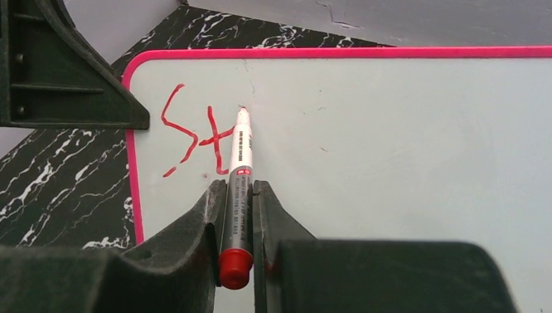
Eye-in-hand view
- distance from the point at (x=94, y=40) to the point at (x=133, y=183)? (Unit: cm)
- 51.9 cm.
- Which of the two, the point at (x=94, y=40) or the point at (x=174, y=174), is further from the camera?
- The point at (x=94, y=40).
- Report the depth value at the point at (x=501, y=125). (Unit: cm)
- 20.0 cm.
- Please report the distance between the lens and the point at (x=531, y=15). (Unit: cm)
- 47.9 cm.
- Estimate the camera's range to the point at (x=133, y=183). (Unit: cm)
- 24.6 cm.
